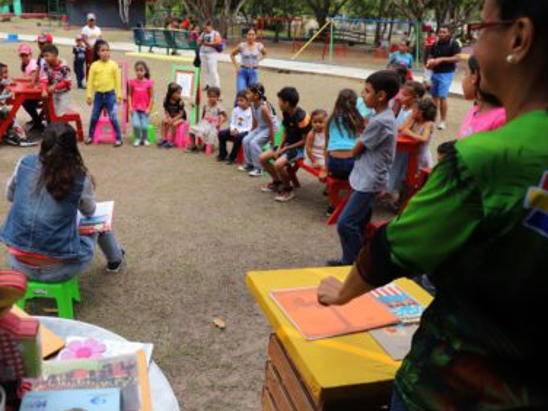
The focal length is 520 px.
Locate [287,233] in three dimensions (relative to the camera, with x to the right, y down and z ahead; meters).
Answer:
(0.12, 0.28, 5.20)

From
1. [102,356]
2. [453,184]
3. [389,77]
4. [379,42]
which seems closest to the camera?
[453,184]

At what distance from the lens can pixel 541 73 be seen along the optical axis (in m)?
1.15

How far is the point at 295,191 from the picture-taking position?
21.1 ft

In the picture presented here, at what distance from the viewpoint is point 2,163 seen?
6.55 metres

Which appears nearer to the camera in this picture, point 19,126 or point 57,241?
point 57,241

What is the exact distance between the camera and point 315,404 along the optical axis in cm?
181

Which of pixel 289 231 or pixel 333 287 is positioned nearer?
pixel 333 287

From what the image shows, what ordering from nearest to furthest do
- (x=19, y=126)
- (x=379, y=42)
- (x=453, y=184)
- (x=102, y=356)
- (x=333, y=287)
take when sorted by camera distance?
(x=453, y=184) < (x=333, y=287) < (x=102, y=356) < (x=19, y=126) < (x=379, y=42)

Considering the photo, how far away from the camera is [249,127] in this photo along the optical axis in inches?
280

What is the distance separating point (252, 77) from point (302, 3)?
83.5 ft

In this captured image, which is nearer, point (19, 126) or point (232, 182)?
point (232, 182)

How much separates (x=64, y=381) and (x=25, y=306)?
218cm

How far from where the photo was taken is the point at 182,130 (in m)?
8.12

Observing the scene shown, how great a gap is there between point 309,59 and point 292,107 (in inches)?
663

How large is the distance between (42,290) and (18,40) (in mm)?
25229

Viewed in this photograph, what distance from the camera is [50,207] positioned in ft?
9.99

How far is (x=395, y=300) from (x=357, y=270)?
0.87 m

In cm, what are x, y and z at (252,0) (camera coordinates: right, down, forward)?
(-143, -1321, 3303)

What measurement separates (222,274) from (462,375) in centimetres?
316

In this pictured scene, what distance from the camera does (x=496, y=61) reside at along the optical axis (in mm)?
1213

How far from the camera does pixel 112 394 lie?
161cm

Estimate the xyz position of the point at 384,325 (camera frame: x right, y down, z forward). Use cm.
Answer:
(39, 44, 199)
